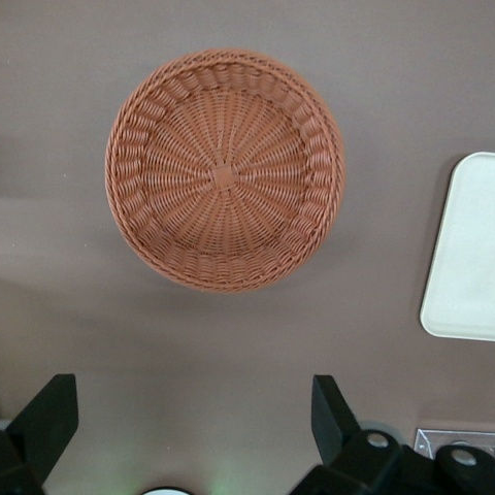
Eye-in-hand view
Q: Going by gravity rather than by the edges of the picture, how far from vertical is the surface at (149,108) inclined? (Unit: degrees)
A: 29°.
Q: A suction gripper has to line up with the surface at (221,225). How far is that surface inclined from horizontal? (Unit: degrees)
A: 2°.
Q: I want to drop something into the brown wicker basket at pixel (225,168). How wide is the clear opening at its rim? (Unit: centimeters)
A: 27 cm.
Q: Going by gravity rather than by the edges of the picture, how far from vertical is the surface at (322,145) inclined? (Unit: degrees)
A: 26°.
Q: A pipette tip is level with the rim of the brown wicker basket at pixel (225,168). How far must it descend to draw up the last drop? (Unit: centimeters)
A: 5 cm.
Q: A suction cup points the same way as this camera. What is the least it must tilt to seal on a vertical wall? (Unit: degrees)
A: 76°.
